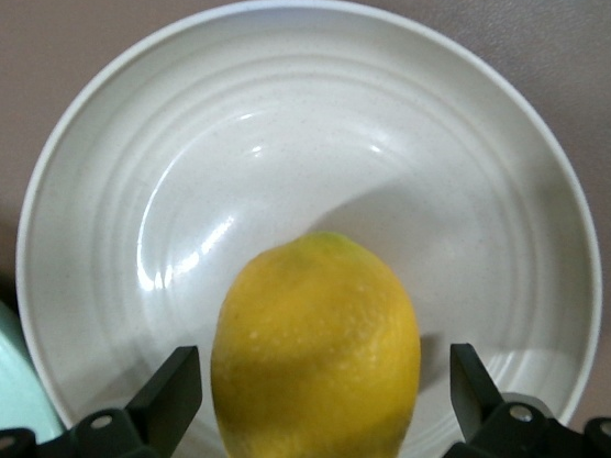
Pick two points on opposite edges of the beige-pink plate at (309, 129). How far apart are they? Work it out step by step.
Real size ≈ 18.5 cm
Edges: (19, 227), (593, 227)
Size in pixels = 593 - 19 = 574 px
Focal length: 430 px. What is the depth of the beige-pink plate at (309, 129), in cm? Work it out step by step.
Distance = focal length × real size / size in pixels = 430 × 18.5 / 574 = 13.9 cm
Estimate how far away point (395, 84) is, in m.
0.139
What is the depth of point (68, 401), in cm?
15.5
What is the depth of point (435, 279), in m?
0.154
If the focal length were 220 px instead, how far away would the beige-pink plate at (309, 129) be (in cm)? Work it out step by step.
Distance = focal length × real size / size in pixels = 220 × 18.5 / 574 = 7.1 cm
